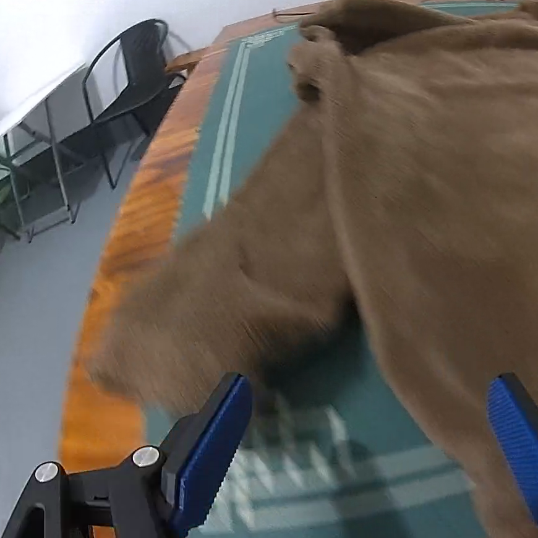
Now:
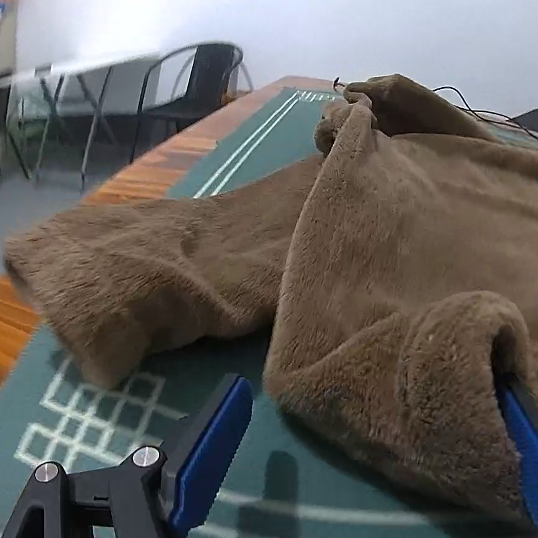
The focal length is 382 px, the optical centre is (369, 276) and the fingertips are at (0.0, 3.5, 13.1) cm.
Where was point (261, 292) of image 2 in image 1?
[332, 282]
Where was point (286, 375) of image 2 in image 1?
[395, 356]
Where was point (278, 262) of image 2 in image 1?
[330, 244]
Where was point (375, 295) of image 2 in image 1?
[435, 239]
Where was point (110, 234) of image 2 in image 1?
[177, 297]
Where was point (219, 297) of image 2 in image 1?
[306, 309]
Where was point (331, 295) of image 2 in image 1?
[398, 259]
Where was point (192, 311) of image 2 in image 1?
[292, 338]
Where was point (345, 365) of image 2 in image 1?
[439, 323]
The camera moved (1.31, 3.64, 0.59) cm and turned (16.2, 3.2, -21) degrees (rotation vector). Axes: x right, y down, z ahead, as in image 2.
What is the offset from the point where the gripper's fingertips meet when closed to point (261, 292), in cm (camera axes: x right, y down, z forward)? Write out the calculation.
In image 1: (332, 282)
Lens distortion: small
Corrected for the turn = (332, 282) rotated by (-16.2, -3.2, 21) degrees = (289, 373)
Parallax in y = 373 - 292 = 81 px
Pixels from centre = 373 - 276 = 97 px
Depth = (focal length * move down - pixels from centre * move ahead) / parallax = (382 * 3.64 - 97 * 0.59) / 81 = (1390.48 - 57.23) / 81 = 1333.25 / 81 = 16.5 cm
Right of the camera ≈ -4.8 cm
Down from the camera ≈ 0.7 cm
Offset = (right, down, depth) - fingertips = (-4.8, 0.7, 16.5) - (0.0, 3.5, 13.1) = (-4.8, -2.8, 3.4) cm
If I closed now, would that point be between the fingertips? no
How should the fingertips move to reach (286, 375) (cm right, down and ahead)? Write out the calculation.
In image 1: (395, 356)
Lens distortion: small
Corrected for the turn = (395, 356) rotated by (-16.2, -3.2, 21) degrees = (321, 477)
Parallax in y = 477 - 375 = 102 px
Pixels from centre = 477 - 276 = 201 px
Depth = (focal length * move down - pixels from centre * move ahead) / parallax = (382 * 3.64 - 201 * 0.59) / 102 = (1390.48 - 118.59) / 102 = 1271.89 / 102 = 12.5 cm
Right of the camera ≈ -2.8 cm
Down from the camera ≈ 3.4 cm
Offset = (right, down, depth) - fingertips = (-2.8, 3.4, 12.5) - (0.0, 3.5, 13.1) = (-2.8, -0.1, -0.6) cm
If I closed now, would that point be between the fingertips? maybe
